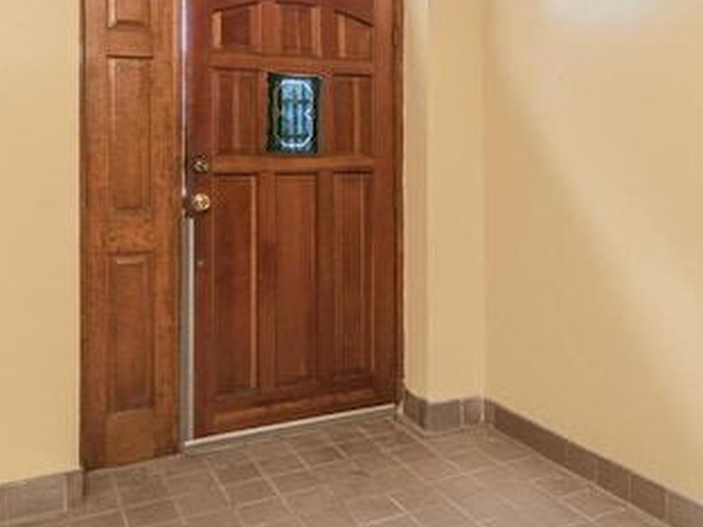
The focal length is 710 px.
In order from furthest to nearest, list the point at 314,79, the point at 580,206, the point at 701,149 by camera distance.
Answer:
the point at 314,79 → the point at 580,206 → the point at 701,149

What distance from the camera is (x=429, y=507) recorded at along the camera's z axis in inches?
106

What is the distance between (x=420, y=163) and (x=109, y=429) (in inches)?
66.7

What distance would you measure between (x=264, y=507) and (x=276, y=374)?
0.71 meters

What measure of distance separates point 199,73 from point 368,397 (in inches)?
66.9

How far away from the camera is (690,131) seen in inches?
87.4

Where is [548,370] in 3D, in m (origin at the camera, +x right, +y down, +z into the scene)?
(0.83, 0.44, 3.01)

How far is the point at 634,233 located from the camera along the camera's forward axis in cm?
249

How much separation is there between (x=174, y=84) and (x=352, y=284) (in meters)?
1.22

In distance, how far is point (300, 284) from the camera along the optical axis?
3.35 m

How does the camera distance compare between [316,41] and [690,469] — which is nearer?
[690,469]

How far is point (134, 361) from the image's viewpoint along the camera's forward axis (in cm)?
307

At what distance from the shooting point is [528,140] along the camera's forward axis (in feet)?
9.88

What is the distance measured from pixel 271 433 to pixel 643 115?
2103 mm

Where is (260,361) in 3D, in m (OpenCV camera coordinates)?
(-0.39, 0.41, 3.32)

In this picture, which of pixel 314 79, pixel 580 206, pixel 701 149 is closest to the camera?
pixel 701 149

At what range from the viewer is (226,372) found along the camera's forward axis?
3.26 meters

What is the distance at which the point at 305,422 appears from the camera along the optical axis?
3445mm

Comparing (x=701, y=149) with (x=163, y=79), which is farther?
(x=163, y=79)

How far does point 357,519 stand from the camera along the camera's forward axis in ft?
8.68

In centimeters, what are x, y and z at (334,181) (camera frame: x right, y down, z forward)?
(-7, -39, 335)

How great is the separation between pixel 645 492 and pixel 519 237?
1.11m

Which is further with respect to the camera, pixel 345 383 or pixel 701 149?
pixel 345 383
